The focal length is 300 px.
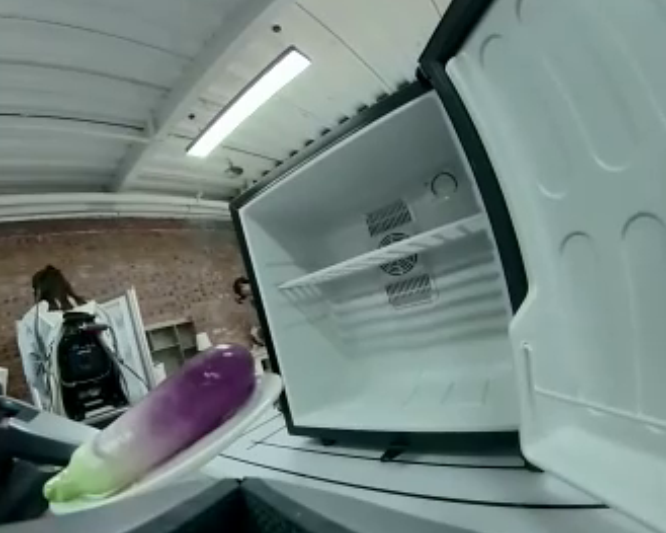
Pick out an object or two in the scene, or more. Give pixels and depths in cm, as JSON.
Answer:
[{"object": "eggplant", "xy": [179, 404], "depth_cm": 15.6}]

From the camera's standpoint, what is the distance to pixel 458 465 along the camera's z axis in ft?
1.195

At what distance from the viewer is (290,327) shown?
57.4 cm

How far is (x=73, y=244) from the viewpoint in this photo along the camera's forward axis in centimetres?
231.3

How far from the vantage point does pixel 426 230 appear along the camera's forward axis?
0.608 metres

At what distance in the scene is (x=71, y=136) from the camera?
6.317 ft

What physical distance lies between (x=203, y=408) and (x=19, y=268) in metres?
3.072

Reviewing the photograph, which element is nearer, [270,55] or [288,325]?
[288,325]

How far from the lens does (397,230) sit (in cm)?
63.5

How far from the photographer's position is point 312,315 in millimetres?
641

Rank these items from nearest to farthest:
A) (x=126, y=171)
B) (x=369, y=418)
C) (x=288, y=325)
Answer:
(x=369, y=418) → (x=288, y=325) → (x=126, y=171)

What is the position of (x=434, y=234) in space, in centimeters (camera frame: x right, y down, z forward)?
(13.9, -4.6, 43.9)

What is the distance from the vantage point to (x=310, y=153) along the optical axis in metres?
0.481

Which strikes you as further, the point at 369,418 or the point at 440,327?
the point at 440,327

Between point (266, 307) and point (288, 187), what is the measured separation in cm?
21.3

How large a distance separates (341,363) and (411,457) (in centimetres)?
28.8

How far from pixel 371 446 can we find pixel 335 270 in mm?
306

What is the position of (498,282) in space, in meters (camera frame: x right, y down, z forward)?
(0.293, 0.020, 0.542)
